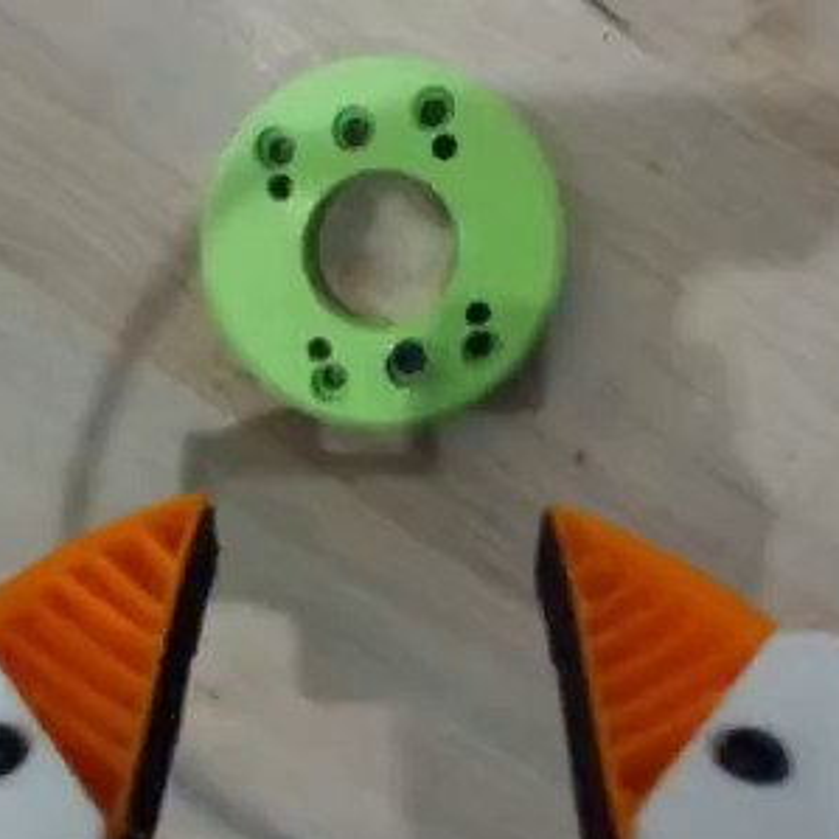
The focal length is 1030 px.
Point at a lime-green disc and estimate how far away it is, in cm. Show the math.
Pixel: (397, 116)
Edge pixels: (383, 60), (383, 427)
Size in the image = 427 − 60 = 367 px
Actual size ≈ 8.6 cm
Depth = focal length × actual size / size in the image = 1030 × 8.6 / 367 = 24.1 cm
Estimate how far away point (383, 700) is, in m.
0.299
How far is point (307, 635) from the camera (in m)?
0.295
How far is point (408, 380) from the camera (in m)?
0.256
